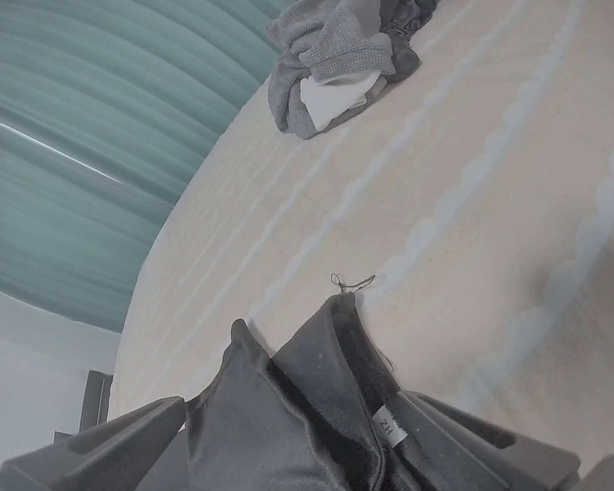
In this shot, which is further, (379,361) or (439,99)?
(439,99)

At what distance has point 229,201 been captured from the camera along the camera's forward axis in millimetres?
419

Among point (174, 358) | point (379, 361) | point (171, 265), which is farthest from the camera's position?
point (171, 265)

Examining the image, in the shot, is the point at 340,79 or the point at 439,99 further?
the point at 340,79

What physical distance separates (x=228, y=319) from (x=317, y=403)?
154 mm

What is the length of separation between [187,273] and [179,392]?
23.8 cm

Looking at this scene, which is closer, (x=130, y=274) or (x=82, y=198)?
(x=82, y=198)

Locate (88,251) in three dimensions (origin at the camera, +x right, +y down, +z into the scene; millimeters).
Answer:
(-1702, -23, 1360)

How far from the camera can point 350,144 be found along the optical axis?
23.2 cm

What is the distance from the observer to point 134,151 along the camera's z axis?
1.181 metres

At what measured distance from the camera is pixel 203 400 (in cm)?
19.2

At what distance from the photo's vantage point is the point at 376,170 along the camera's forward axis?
0.190 m

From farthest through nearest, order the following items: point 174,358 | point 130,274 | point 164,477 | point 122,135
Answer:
point 130,274
point 122,135
point 174,358
point 164,477

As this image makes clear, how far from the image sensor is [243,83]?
1.214m

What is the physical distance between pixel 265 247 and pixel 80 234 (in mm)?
1937

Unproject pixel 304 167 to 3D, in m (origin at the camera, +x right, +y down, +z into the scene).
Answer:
(-0.002, -0.093, 0.272)

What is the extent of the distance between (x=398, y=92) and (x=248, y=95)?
1353 mm

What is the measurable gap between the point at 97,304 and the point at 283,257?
8.048 feet

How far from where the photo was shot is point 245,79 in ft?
3.952

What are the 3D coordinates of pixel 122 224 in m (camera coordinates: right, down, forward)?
(-1.335, -0.198, 1.391)

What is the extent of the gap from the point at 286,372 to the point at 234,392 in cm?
7.0

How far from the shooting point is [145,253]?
1579 mm

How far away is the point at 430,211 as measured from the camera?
5.50 inches
